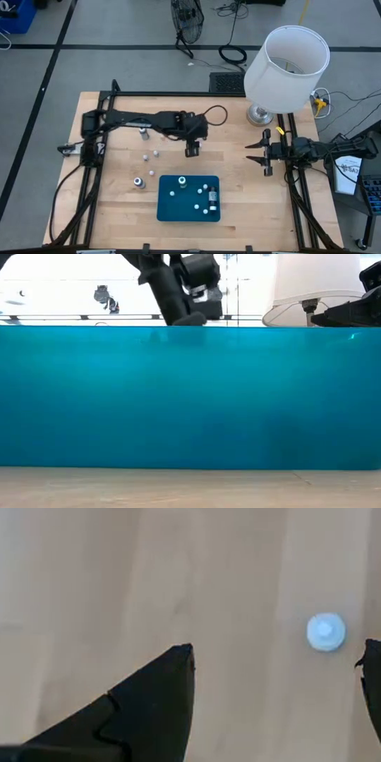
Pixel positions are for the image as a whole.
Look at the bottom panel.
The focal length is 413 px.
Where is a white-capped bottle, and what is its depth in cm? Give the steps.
Pixel: (325, 631)
Endpoints: (306, 632), (346, 632)
Apparent span = 346 - 306 = 40 px
Real span ≈ 1.8 cm
Depth = focal length * real span / apparent span = 413 * 1.8 / 40 = 18.6 cm
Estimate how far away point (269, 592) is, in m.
0.239
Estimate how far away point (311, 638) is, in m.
0.197
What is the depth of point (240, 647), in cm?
23.7
